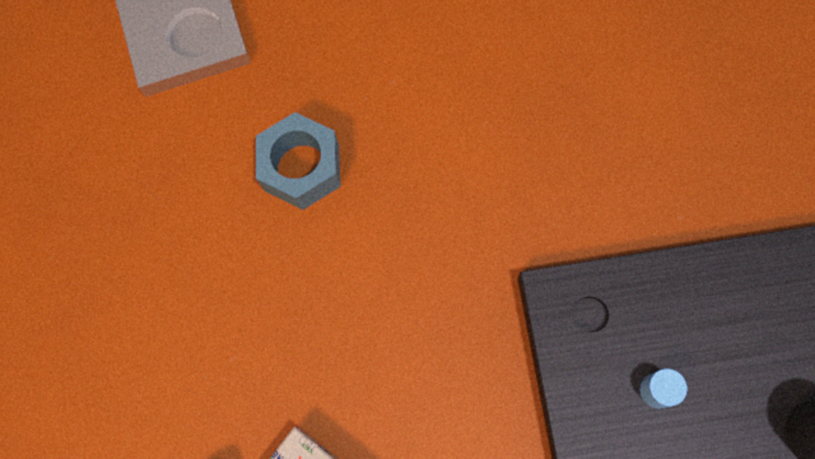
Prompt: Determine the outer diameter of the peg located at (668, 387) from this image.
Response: 15 mm.

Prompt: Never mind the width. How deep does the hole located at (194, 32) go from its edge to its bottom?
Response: 6 mm.

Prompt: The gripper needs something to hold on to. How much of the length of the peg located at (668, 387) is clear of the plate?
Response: 19 mm.

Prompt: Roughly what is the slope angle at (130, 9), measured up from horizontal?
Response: 0 degrees.

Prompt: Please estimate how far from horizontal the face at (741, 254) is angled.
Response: 0 degrees.

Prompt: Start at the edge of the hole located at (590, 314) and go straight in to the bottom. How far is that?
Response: 5 mm.

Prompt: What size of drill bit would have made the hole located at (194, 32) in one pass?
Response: 29 mm.

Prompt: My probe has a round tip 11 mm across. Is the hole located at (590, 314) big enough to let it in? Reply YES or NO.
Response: YES.

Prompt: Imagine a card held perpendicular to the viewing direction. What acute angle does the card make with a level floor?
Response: 16 degrees.

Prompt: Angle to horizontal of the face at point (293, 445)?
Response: 0 degrees.

